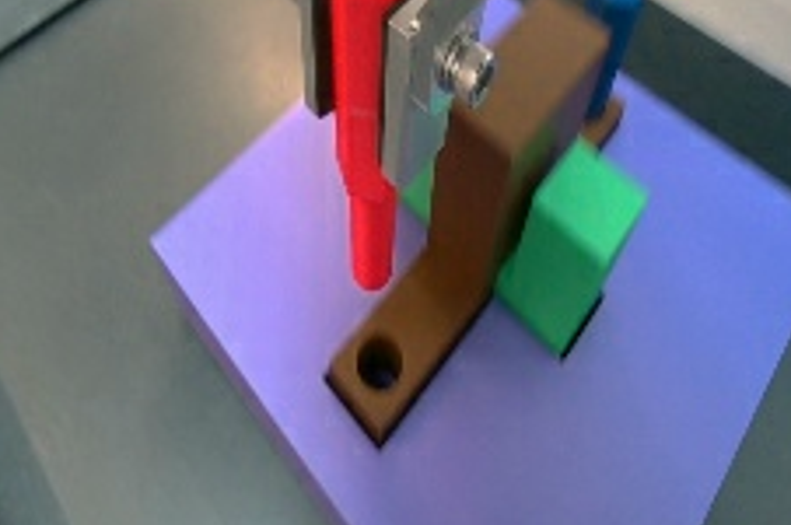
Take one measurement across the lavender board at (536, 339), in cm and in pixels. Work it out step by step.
Physical span ≈ 23.9 cm
Endpoints: (315, 493), (766, 179)
Span in the image = √((766 - 315)² + (493 - 179)²) = 550 px
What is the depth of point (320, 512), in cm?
25.5
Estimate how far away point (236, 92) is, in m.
0.376
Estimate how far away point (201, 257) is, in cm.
25.6
